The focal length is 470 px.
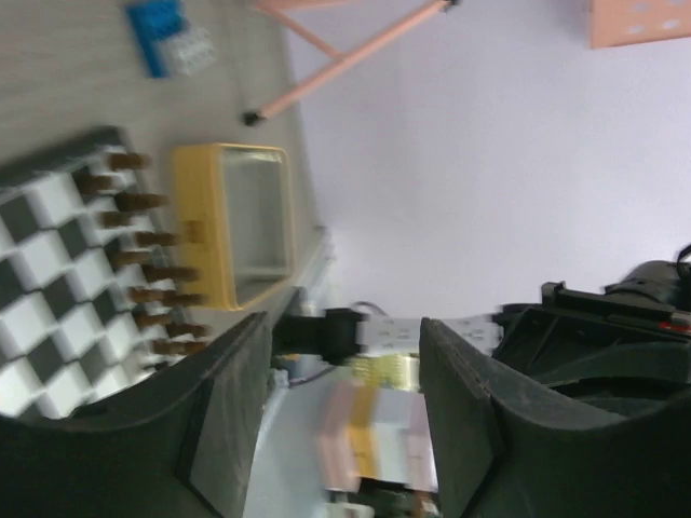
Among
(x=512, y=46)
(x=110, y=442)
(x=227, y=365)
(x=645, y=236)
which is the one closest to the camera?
(x=110, y=442)

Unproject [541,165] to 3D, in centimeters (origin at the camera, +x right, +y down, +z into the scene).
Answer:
(35.9, -17.1, 84.7)

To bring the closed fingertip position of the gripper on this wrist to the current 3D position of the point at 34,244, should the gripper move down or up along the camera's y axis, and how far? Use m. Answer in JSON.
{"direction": "up", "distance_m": 0.029}

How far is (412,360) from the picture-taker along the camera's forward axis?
0.98 m

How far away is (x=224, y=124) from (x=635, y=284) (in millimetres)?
481

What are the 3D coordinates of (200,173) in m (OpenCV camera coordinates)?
(-0.151, -0.089, 0.486)

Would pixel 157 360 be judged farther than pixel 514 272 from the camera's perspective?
No

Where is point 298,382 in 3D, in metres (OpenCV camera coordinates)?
(-0.082, 0.217, 0.818)

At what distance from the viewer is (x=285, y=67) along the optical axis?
0.77 m

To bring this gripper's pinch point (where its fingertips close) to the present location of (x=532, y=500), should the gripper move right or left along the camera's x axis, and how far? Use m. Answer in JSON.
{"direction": "right", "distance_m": 0.026}

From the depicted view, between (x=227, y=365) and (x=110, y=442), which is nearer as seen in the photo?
(x=110, y=442)

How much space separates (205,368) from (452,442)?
0.05 metres

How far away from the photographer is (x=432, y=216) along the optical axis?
947 mm

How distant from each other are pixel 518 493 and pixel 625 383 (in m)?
0.26

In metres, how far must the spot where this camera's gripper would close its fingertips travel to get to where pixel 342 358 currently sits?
0.58

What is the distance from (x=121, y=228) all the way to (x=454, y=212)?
0.68 metres

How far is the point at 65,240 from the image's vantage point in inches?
13.47

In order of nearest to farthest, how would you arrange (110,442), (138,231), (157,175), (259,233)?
1. (110,442)
2. (138,231)
3. (157,175)
4. (259,233)

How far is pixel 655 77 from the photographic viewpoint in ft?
2.42

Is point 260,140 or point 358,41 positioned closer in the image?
point 260,140

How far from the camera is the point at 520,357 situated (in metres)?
0.30

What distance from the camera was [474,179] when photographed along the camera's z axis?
88.8cm

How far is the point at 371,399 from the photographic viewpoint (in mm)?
998

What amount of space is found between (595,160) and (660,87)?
144mm

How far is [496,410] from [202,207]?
0.46 meters

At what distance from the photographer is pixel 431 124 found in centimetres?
85.1

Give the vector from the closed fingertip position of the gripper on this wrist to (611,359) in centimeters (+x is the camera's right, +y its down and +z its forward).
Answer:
(15.5, 4.0, 11.6)
